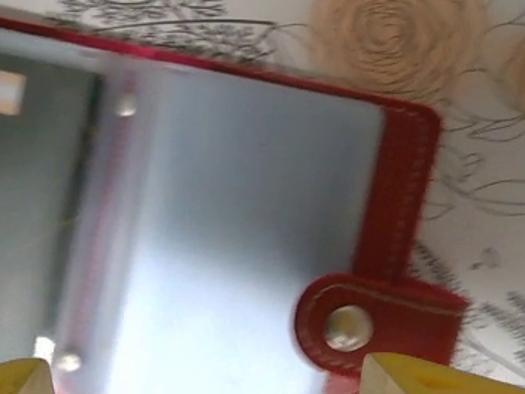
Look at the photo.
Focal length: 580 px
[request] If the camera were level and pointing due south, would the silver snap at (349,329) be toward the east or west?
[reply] west
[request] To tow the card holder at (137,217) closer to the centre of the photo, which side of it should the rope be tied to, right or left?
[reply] right
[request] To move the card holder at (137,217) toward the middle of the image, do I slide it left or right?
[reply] right
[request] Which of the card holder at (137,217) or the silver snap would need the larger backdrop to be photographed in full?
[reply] the card holder
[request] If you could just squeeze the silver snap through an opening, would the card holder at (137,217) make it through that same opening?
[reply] no
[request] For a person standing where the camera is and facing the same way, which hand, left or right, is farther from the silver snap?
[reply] left
